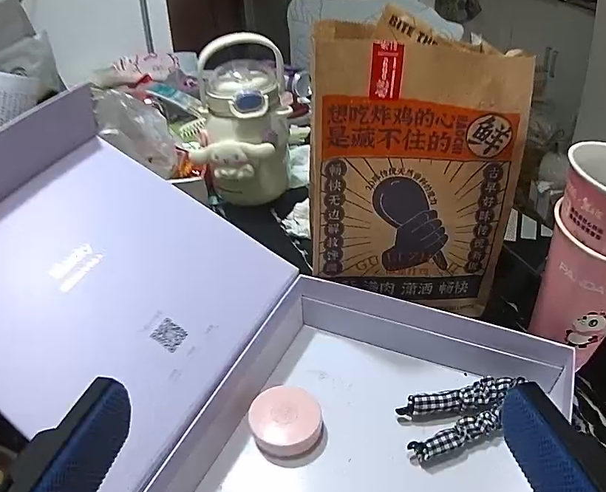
What distance is the spot at (191, 20) from the camera at? Answer in a sentence. I'd estimate 3.399 meters.
How far into the scene is the spot at (488, 167), counting from the camera? Tell me briefly. Approximately 0.300 meters.
In terms of depth, which comes first from the camera: the spot at (353, 325) or the spot at (462, 110)? Tell me briefly. The spot at (462, 110), I think.
At what distance from the camera does the spot at (220, 125) appear? Tell me briefly. About 0.473 meters.
